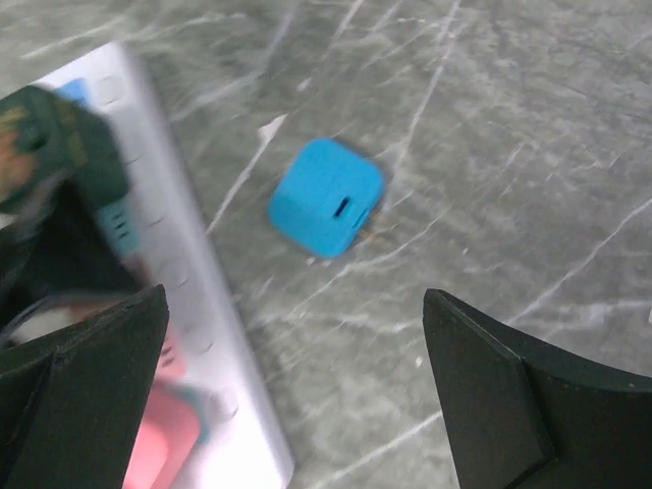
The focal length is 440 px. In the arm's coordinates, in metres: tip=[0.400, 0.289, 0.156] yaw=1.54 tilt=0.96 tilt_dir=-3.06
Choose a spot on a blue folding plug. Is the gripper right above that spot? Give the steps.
Blue folding plug: at (324, 201)
Where the gripper would land: (340, 287)
Gap right in the picture ~ -0.008 m
Gap up in the picture ~ 0.054 m
Picture right, in the arm's axes = (cos(yaw), sin(yaw)) = (cos(1.54), sin(1.54)) = (0.031, 1.000)
Picture up, in the arm's axes = (-sin(yaw), cos(yaw)) = (-1.000, 0.031)
Move = gap right * picture right + gap up * picture up = -0.008 * (0.031, 1.000) + 0.054 * (-1.000, 0.031) = (-0.054, -0.006) m
New position = tip + move = (0.400, 0.289) + (-0.054, -0.006) = (0.346, 0.283) m
Length of the move = sqrt((-0.054)**2 + (-0.006)**2) = 0.054 m
Lined up (within 0.02 m)? 0.054 >= 0.02, so no
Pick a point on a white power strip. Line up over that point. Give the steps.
White power strip: at (242, 460)
Where the gripper would land: (340, 287)
Gap right in the picture ~ -0.055 m
Gap up in the picture ~ -0.101 m
Picture right, in the arm's axes = (cos(yaw), sin(yaw)) = (cos(1.54), sin(1.54)) = (0.031, 1.000)
Picture up, in the arm's axes = (-sin(yaw), cos(yaw)) = (-1.000, 0.031)
Move = gap right * picture right + gap up * picture up = -0.055 * (0.031, 1.000) + (-0.101) * (-1.000, 0.031) = (0.099, -0.058) m
New position = tip + move = (0.400, 0.289) + (0.099, -0.058) = (0.499, 0.231) m
Length of the move = sqrt(0.099**2 + (-0.058)**2) = 0.115 m
Lined up before the move (within 0.02 m)? 0.115 >= 0.02, so no
